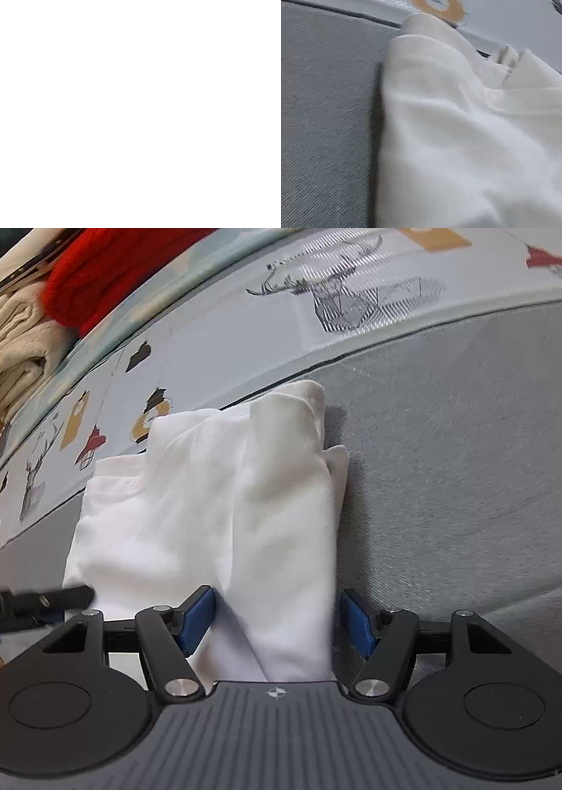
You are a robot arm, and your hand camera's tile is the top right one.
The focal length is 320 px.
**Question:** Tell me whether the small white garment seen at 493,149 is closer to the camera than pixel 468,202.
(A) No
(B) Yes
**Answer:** (A) No

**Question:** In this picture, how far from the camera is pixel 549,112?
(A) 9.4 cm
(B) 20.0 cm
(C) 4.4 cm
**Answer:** (B) 20.0 cm

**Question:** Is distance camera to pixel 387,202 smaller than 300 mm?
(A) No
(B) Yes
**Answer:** (B) Yes

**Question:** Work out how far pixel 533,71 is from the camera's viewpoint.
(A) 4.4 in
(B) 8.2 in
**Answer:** (B) 8.2 in

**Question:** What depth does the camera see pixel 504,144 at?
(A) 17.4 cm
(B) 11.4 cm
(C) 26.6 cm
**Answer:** (A) 17.4 cm

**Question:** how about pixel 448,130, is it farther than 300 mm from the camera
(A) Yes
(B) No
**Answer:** (B) No

